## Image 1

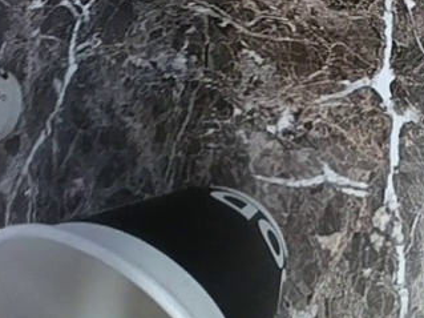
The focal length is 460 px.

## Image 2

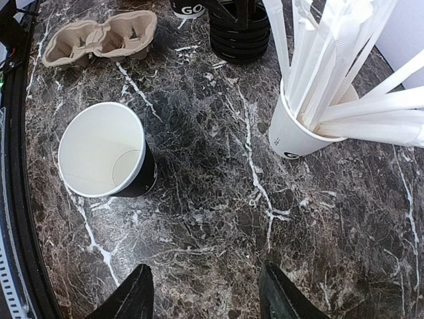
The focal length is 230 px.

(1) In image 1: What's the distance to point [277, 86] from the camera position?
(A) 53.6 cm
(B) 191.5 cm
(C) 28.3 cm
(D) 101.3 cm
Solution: (C) 28.3 cm
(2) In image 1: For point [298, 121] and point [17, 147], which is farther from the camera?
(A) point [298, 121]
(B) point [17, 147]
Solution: (B) point [17, 147]
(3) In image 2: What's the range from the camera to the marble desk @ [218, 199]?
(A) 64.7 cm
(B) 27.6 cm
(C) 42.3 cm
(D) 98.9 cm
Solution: (B) 27.6 cm
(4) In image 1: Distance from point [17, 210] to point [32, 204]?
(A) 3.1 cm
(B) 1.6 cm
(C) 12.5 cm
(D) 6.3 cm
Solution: (B) 1.6 cm
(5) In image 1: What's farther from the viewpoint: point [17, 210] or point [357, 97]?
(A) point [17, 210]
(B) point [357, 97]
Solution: (A) point [17, 210]
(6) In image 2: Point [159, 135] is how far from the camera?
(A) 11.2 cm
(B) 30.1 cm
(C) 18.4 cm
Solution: (B) 30.1 cm
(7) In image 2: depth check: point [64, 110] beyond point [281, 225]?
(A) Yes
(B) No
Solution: (A) Yes
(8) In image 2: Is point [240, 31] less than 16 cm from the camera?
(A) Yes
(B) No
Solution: (B) No
